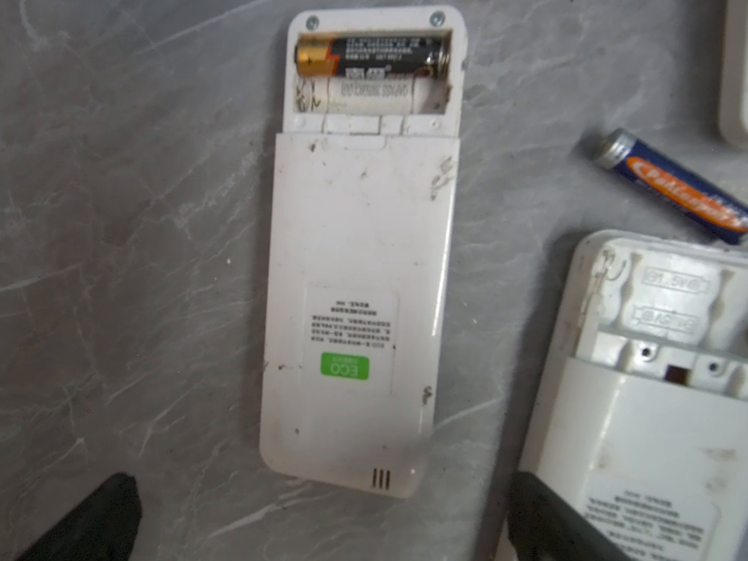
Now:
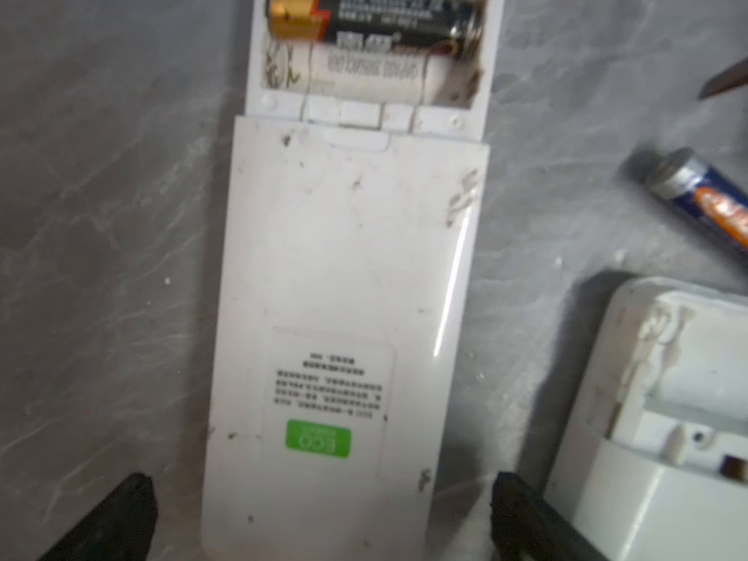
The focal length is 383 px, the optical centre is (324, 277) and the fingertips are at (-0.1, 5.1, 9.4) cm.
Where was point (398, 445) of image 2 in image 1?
[404, 368]
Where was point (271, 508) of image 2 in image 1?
[312, 422]
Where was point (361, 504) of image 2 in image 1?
[379, 415]
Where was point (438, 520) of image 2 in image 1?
[447, 442]
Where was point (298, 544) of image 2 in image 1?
[333, 449]
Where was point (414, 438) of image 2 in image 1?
[417, 362]
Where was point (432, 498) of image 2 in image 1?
[435, 412]
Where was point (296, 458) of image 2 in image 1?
[329, 382]
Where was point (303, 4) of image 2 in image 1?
[321, 52]
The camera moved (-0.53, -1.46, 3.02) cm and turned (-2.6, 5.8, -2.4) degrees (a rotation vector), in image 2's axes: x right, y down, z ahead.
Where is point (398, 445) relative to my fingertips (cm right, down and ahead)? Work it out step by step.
In image 1: (404, 368)
Lens distortion: small
Without the rotation = (404, 368) rotated by (2.6, -5.8, 2.4) degrees = (360, 351)
Shift in y = 351 - 445 = -94 px
Pixels from centre = 351 - 277 = 74 px
Depth = (focal length × move down - pixels from centre × move ahead) / shift = (383 × (-1.46) - 74 × 3.02) / (-94) = (-559.18 - 223.48) / (-94) = -782.66 / (-94) = 8.3 cm
Right of the camera ≈ 1.6 cm
Down from the camera ≈ 3.4 cm
From the fingertips = (right, down, depth) - fingertips = (1.6, 3.4, 8.3) - (-0.1, 5.1, 9.4) = (1.7, -1.7, -1.1) cm
If I closed now, would that point be between the fingertips? no
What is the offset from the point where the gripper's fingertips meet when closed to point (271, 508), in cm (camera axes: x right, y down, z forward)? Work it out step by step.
In image 1: (312, 422)
Lens distortion: small
Without the rotation = (312, 422) rotated by (2.6, -5.8, 2.4) degrees = (268, 402)
Shift in y = 402 - 508 = -106 px
Pixels from centre = 402 - 277 = 125 px
Depth = (focal length × move down - pixels from centre × move ahead) / shift = (383 × (-1.46) - 125 × 3.02) / (-106) = (-559.18 - 377.5) / (-106) = -936.68 / (-106) = 8.8 cm
Right of the camera ≈ -1.2 cm
Down from the camera ≈ 5.0 cm
From the fingertips = (right, down, depth) - fingertips = (-1.2, 5.0, 8.8) - (-0.1, 5.1, 9.4) = (-1.1, -0.1, -0.6) cm
If I closed now, would that point be between the fingertips? yes
